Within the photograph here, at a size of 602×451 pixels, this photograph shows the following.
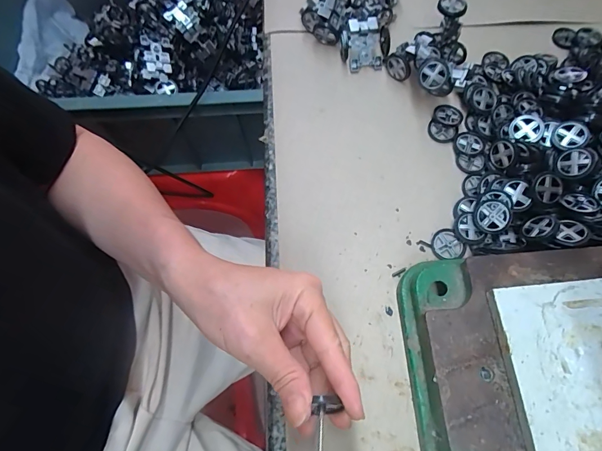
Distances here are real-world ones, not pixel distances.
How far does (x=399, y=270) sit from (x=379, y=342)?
5.9cm

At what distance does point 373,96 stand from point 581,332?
268 mm

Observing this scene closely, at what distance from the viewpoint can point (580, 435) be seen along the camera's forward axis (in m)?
0.20

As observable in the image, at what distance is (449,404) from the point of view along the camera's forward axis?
22.3 centimetres

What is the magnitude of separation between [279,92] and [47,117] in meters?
0.19

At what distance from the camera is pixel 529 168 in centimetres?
29.2

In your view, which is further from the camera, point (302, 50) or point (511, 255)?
point (302, 50)

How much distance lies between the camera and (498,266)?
0.25 metres

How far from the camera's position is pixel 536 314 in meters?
0.23

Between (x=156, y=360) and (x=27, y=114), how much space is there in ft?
0.83

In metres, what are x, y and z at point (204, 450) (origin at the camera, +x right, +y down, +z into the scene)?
(-0.107, 0.252, 0.442)

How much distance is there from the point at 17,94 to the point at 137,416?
291 millimetres

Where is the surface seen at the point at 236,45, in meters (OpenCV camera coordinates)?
(-0.082, -0.237, 0.512)

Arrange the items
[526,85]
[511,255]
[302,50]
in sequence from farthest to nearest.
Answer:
[302,50] > [526,85] > [511,255]

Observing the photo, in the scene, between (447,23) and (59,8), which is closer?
(447,23)

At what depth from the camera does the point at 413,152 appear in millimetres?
344

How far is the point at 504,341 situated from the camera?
0.23 m

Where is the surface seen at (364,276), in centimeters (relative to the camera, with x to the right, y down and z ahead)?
(5.1, 4.0, 29.9)

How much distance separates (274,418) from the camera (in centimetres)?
26.5

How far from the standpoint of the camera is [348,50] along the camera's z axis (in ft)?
1.24

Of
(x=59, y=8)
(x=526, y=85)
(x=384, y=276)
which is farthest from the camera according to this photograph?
(x=59, y=8)

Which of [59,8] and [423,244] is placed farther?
[59,8]

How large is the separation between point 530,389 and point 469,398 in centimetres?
3.5
